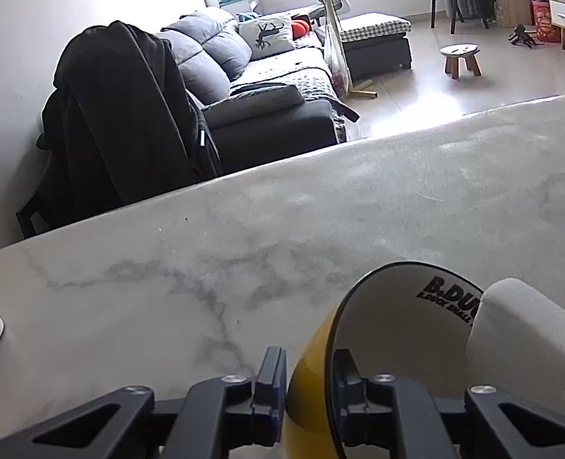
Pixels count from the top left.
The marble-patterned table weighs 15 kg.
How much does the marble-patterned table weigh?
The marble-patterned table weighs 15 kg.
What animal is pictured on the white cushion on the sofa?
Deer
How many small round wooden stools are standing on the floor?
There is one small round wooden stool.
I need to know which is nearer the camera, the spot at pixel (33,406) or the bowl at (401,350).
bowl at (401,350)
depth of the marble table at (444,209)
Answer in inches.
14
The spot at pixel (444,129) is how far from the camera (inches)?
18
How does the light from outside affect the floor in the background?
It makes a bright, glaring reflection on the shiny floor.
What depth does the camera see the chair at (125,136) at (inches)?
37
